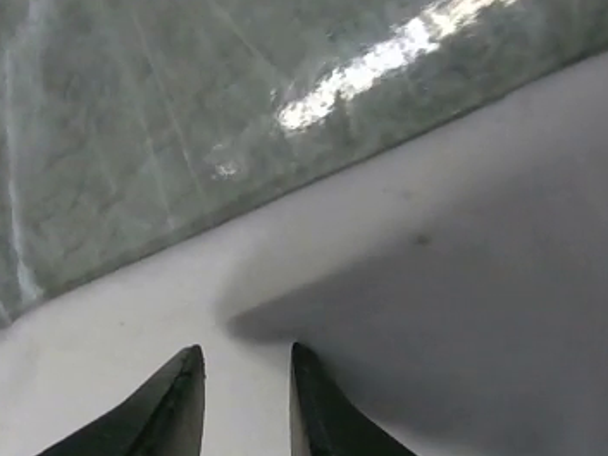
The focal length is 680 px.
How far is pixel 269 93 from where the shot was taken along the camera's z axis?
124mm

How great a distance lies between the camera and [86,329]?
7.88 inches

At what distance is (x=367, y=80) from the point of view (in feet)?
0.366

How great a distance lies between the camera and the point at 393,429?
14.2cm

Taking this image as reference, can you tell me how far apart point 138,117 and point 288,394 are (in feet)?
0.236

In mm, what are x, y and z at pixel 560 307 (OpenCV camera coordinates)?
(41, 13, 109)

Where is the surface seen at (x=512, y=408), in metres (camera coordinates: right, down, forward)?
(0.038, 0.033, 0.123)

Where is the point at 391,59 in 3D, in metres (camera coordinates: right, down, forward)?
(0.013, -0.026, 0.108)

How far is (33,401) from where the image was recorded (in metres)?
0.249

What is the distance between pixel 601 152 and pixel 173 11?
7.9cm

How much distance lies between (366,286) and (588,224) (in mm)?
43

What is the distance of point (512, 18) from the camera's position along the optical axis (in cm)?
9.5

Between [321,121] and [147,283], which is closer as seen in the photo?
[321,121]

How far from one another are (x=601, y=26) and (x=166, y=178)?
9.2cm

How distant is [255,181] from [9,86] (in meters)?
0.076

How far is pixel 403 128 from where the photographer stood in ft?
0.367

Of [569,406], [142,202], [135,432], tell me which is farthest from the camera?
[142,202]

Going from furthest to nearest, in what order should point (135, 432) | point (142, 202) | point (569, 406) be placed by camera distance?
point (142, 202) → point (569, 406) → point (135, 432)

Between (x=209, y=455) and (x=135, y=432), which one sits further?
(x=209, y=455)

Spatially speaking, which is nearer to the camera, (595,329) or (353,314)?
(595,329)

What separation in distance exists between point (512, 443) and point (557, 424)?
11 mm

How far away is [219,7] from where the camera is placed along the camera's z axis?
0.122 meters

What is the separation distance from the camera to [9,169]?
0.608 ft
